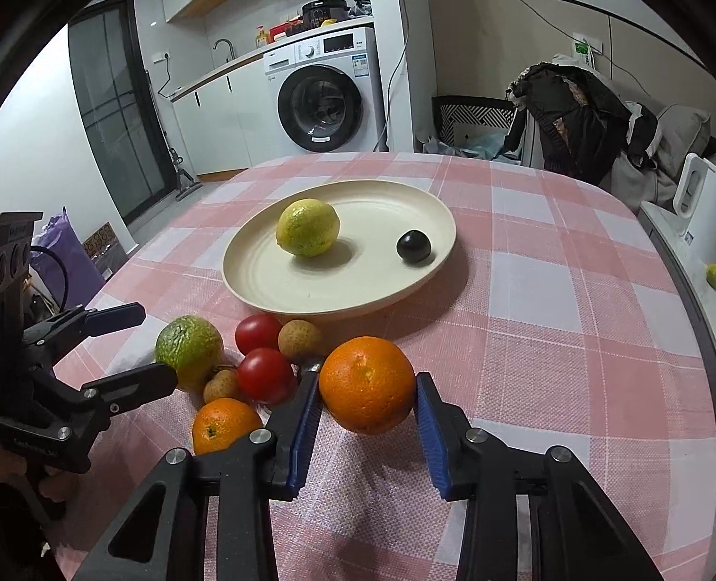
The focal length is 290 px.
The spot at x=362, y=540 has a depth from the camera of 95 millimeters.
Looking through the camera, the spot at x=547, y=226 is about 251 millimeters away.
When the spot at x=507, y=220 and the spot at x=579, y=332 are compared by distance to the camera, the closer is the spot at x=579, y=332.
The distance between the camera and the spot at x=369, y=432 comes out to 102 millimeters.
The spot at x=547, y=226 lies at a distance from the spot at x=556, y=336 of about 151 millimeters.
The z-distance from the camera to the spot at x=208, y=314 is 222 millimeters.
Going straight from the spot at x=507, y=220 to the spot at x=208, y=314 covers 296 millimeters.
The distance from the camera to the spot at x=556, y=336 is 157 millimeters.
